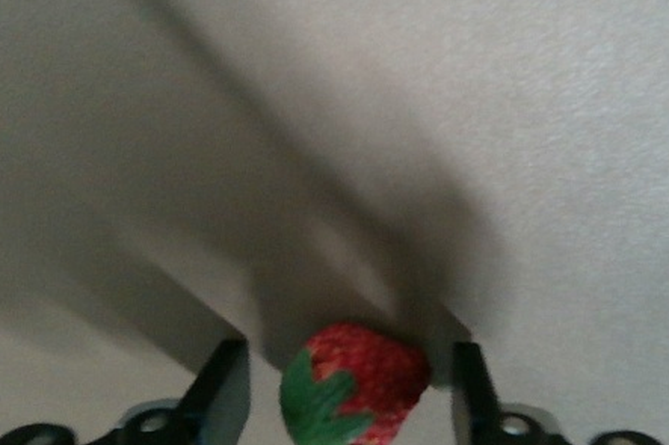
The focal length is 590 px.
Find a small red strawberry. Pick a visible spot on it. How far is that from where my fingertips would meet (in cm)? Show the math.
Where the fingertips would meet: pixel (351, 393), depth ≈ 16.4 cm
Small red strawberry: pixel (351, 385), depth ≈ 13.1 cm
Ahead = object depth − fingertip depth = 13.1 − 16.4 = -3.3 cm
Right of the fingertips ≈ 0.2 cm
Down from the fingertips ≈ -1.4 cm
Distance = √(ahead² + right² + down²) = √((-3.3)² + 0.2² + (-1.4)²) = 3.6 cm
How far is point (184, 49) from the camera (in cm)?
12.0
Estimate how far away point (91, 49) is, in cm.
11.9
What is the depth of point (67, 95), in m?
0.122
